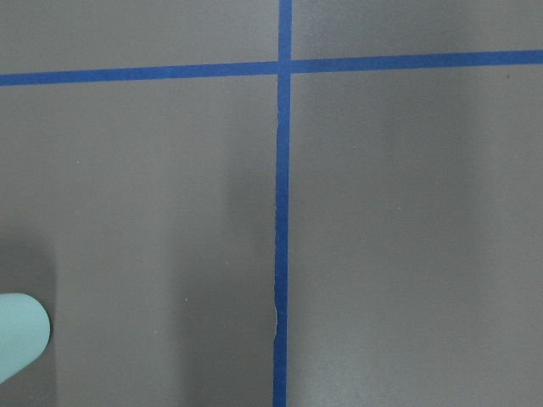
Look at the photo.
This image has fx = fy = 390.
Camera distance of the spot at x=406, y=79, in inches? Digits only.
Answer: 11.5
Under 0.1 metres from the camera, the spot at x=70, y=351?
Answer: Nope
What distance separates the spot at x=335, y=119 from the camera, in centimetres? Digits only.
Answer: 29.7
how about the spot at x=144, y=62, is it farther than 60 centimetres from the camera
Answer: Nope
